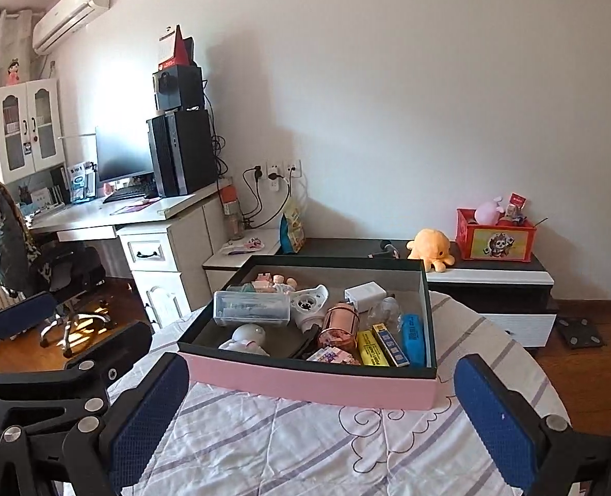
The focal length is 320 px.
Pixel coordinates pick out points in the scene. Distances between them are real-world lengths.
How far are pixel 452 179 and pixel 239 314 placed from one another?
127.6 centimetres

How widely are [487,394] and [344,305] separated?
30.7cm

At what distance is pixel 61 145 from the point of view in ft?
5.979

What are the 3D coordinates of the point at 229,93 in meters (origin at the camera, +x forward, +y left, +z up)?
(1.421, 0.380, 0.773)

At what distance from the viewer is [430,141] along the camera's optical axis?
1.285 m

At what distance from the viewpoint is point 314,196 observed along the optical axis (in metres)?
1.519

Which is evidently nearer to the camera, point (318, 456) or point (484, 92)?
point (318, 456)

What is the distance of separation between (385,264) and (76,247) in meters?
1.906

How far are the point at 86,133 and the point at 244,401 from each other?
89.46 inches

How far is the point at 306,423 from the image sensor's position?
0.283 m

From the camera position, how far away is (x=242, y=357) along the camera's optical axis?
0.310 metres

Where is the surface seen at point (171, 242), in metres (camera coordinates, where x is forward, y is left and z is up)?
(1.162, 0.520, 0.028)

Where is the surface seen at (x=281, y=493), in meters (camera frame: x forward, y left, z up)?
(0.211, 0.023, -0.208)

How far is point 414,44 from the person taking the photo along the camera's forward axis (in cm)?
113.8

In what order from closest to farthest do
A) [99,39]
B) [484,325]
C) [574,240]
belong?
[484,325], [574,240], [99,39]

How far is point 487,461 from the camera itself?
0.202 m

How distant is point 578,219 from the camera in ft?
3.872

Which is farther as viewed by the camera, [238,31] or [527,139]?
[238,31]

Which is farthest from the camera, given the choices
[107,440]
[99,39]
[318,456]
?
[99,39]

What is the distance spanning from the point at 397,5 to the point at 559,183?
113.0 centimetres

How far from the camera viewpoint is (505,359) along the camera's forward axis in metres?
0.312

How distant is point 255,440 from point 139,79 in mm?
1954

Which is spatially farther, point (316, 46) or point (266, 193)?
point (266, 193)
